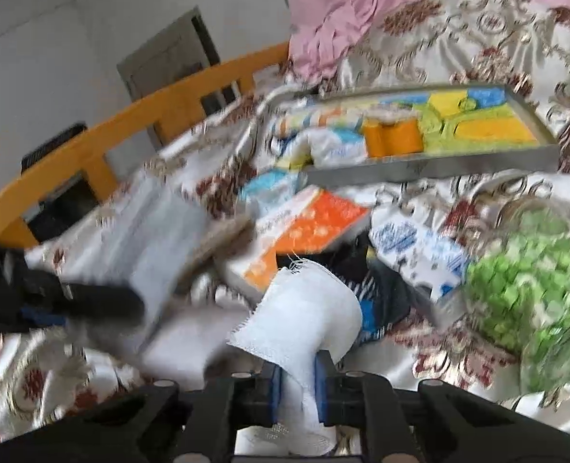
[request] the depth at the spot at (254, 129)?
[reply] That's 19.9 inches.
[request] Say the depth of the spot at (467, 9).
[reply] 22.3 inches.
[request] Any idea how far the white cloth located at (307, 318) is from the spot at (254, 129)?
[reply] The distance is about 16.1 inches.
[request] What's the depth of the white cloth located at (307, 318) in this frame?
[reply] Depth: 5.8 inches.
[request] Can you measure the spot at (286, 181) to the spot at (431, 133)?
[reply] About 10.1 inches.
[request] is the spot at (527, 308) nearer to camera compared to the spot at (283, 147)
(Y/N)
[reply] Y.
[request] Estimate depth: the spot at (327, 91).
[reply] About 27.8 inches.
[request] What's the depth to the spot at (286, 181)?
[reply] It's about 14.5 inches away.
